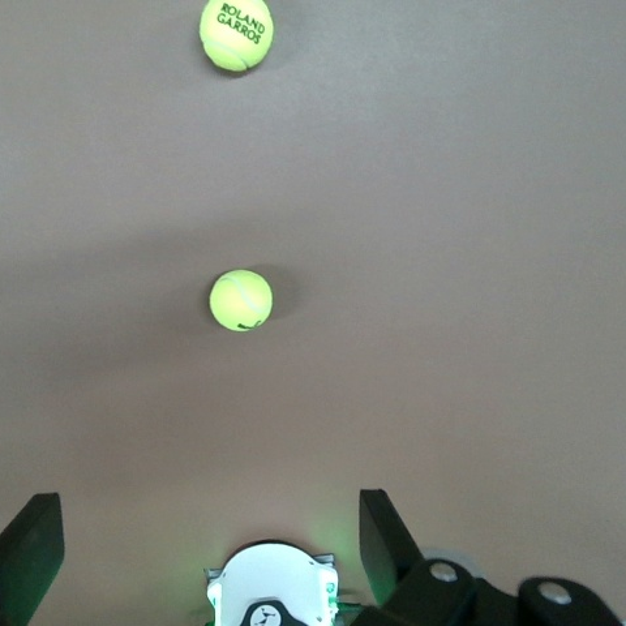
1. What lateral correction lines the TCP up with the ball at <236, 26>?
From here, 7mm to the right.
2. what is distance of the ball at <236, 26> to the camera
It's about 450mm away.
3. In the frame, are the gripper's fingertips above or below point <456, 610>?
The gripper's fingertips appear above point <456, 610> in the frame.
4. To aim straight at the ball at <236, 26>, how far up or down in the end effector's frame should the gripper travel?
The ball at <236, 26> is 284mm up.
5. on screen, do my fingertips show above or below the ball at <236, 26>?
The fingertips appear below the ball at <236, 26> in the camera image.
